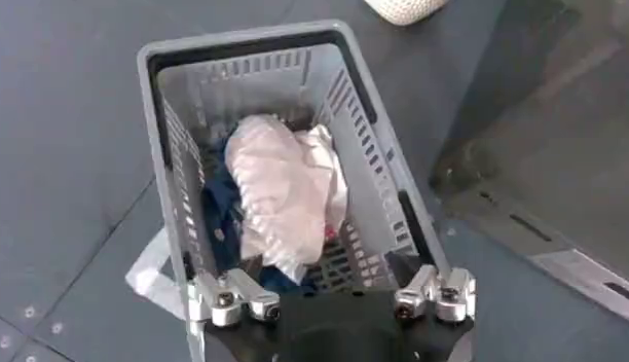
By my estimate, the surface at column 622, row 346 is 46 centimeters from the camera.
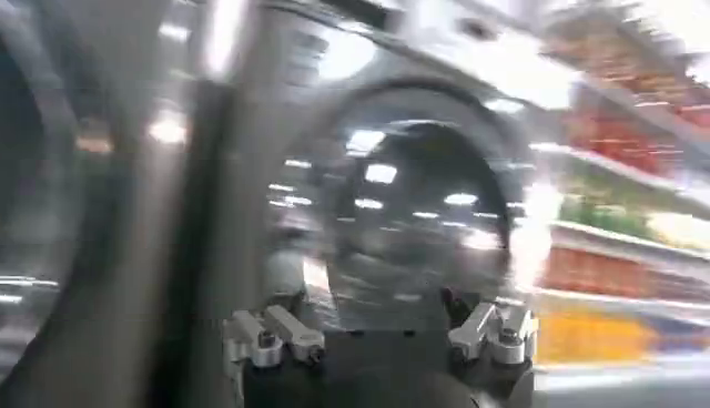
By my estimate, the surface at column 318, row 177 is 57 centimeters from the camera.
